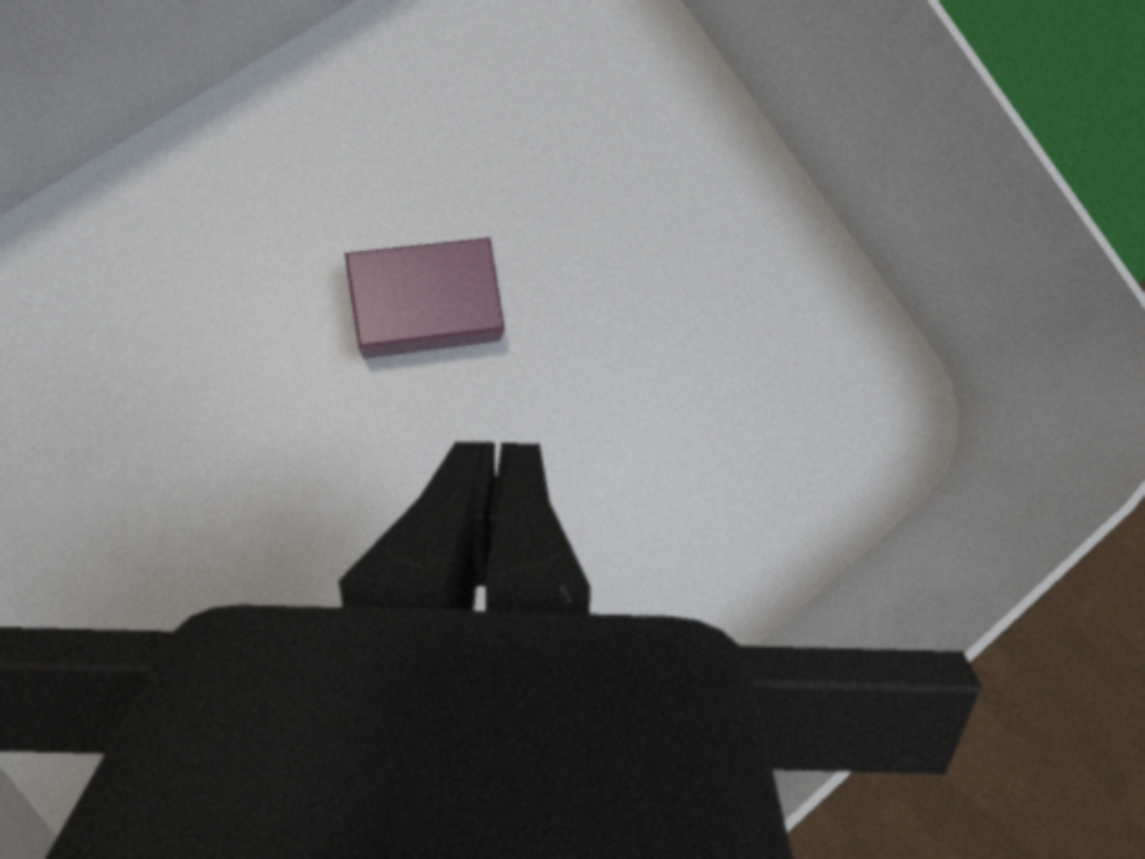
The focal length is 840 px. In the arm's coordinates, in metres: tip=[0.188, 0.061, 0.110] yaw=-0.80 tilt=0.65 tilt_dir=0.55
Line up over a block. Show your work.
Block: at (424, 297)
Spot straight below the gripper: (461, 483)
Error right in the image ≈ -0.013 m
Error up in the image ≈ 0.052 m
Image right, in the arm's axes = (cos(yaw), sin(yaw)) = (cos(-0.80), sin(-0.80)) = (0.697, -0.717)
Image up, in the arm's axes = (-sin(yaw), cos(yaw)) = (0.717, 0.697)
Move = error right * image right + error up * image up = -0.013 * (0.697, -0.717) + 0.052 * (0.717, 0.697) = (0.028, 0.046) m
New position = tip + move = (0.188, 0.061) + (0.028, 0.046) = (0.216, 0.107) m
Distance to move = sqrt(0.028^2 + 0.046^2) = 0.054 m
Lined up before moving (within 0.02 m)? 0.054 >= 0.02, so no
